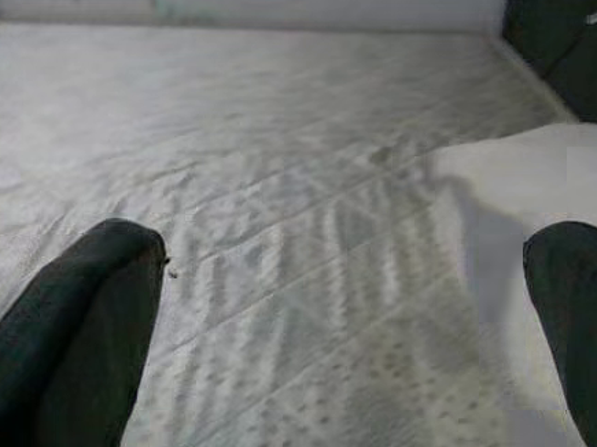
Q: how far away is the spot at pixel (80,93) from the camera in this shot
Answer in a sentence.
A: In this image, the depth of the spot at pixel (80,93) is roughly 102.7 cm.
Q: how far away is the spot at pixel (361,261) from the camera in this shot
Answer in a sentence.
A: In this image, the depth of the spot at pixel (361,261) is roughly 65.5 cm.
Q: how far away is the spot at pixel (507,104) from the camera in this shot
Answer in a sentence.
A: In this image, the depth of the spot at pixel (507,104) is roughly 102.0 cm.
